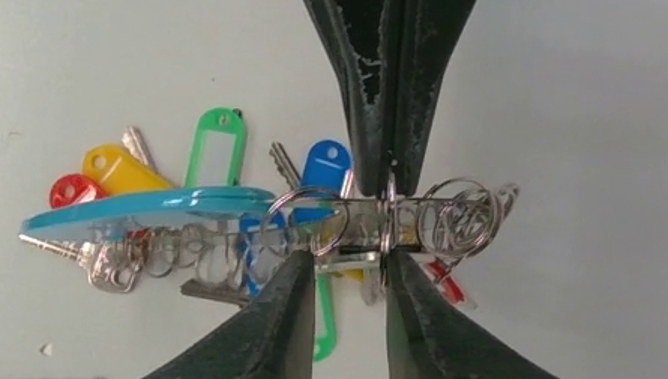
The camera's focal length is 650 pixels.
Query: how far apart the point at (514,301) and the point at (616,107)
Give it in inches. Just the number.
Result: 5.2
Query: how far apart the point at (33,369) and the point at (658,139)
Give it in inches. Just the number.
Result: 13.9
Query: how far apart the point at (572,378) and the point at (260,336)
Give it in inches. Just the number.
Result: 11.7
Query: Of the point at (260,336) and the point at (33,369), which sits deeper in the scene?
Result: point at (33,369)
Query: How far does the camera sit from the point at (385,78)? Give it in inches. Just the number.
Result: 5.0
